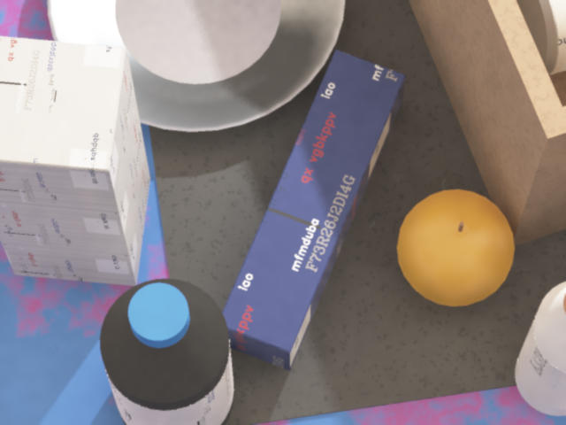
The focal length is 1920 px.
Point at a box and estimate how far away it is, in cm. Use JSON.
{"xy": [312, 209], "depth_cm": 111.0}
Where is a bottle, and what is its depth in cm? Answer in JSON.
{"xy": [168, 355], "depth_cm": 97.4}
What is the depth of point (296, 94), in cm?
115.2
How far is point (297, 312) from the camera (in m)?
1.09
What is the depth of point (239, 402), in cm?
111.1
